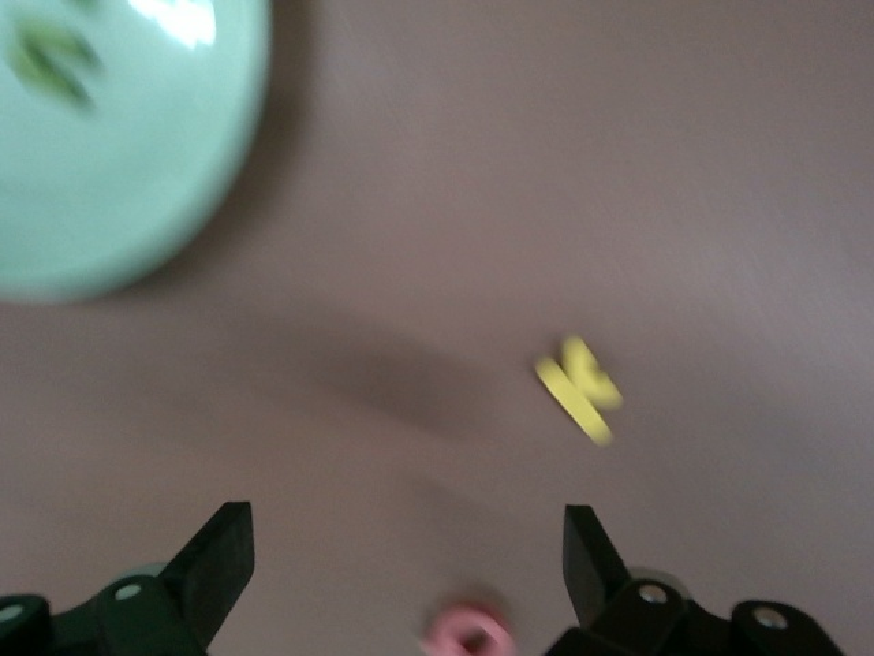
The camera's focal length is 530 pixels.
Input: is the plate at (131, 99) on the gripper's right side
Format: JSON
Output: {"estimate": false}
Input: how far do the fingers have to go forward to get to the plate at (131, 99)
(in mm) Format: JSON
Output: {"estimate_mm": 46}
